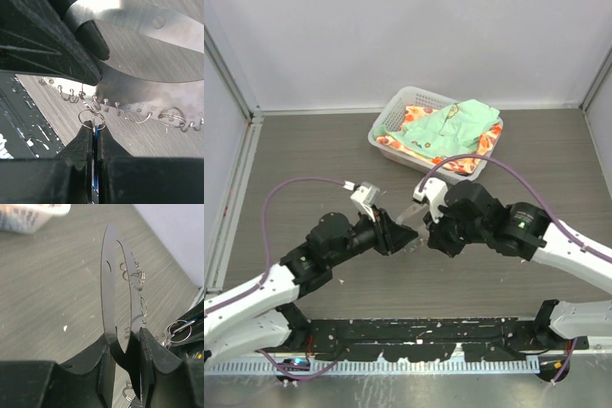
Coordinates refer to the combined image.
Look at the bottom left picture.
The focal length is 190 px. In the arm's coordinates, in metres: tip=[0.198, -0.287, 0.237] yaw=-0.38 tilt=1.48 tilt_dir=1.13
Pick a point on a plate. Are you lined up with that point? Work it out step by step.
Plate: at (108, 289)
Where the gripper would land if lowered straight down: (48, 382)
Gap right in the picture ~ -0.030 m (measured parallel to the ground, though from here the point appears right of the landing spot)
Gap up in the picture ~ 0.012 m
Picture right, in the arm's axes = (cos(yaw), sin(yaw)) = (cos(-0.38), sin(-0.38)) = (0.929, -0.371)
Picture up, in the arm's axes = (-sin(yaw), cos(yaw)) = (0.371, 0.929)
Move = gap right * picture right + gap up * picture up = -0.030 * (0.929, -0.371) + 0.012 * (0.371, 0.929) = (-0.023, 0.022) m
Goal = tip + move = (0.198, -0.287) + (-0.023, 0.022) = (0.175, -0.265) m
Length of the move = sqrt((-0.023)**2 + 0.022**2) = 0.032 m
Lined up (within 0.02 m)? 0.032 >= 0.02, so no
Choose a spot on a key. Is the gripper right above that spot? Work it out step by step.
Key: at (185, 326)
Where the gripper would land if lowered straight down: (48, 382)
Gap right in the picture ~ 0.044 m
Gap up in the picture ~ 0.008 m
Picture right, in the arm's axes = (cos(yaw), sin(yaw)) = (cos(-0.38), sin(-0.38)) = (0.929, -0.371)
Picture up, in the arm's axes = (-sin(yaw), cos(yaw)) = (0.371, 0.929)
Move = gap right * picture right + gap up * picture up = 0.044 * (0.929, -0.371) + 0.008 * (0.371, 0.929) = (0.044, -0.009) m
Goal = tip + move = (0.198, -0.287) + (0.044, -0.009) = (0.242, -0.296) m
Length of the move = sqrt(0.044**2 + (-0.009)**2) = 0.045 m
Lined up (within 0.02 m)? 0.045 >= 0.02, so no
